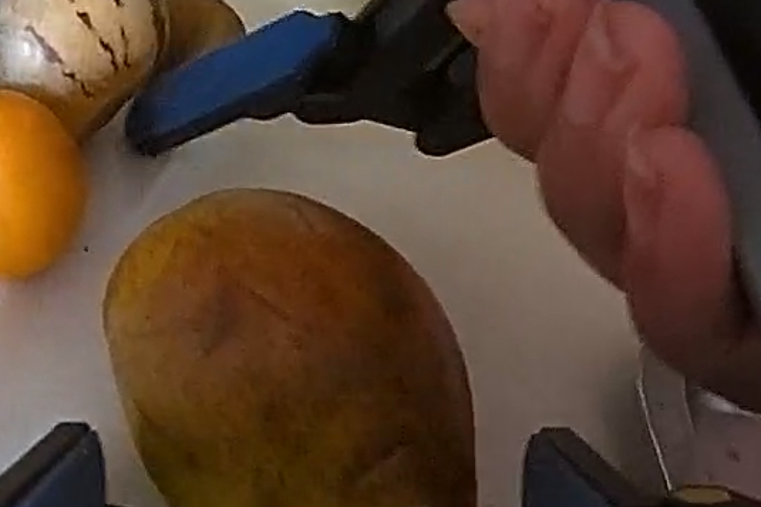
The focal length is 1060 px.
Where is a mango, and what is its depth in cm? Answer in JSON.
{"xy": [299, 416], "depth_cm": 13.8}
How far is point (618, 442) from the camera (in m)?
0.216
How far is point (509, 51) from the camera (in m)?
0.127
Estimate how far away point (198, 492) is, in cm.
14.4
